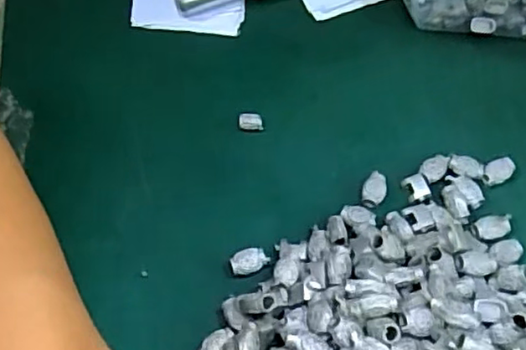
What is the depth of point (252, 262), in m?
0.325
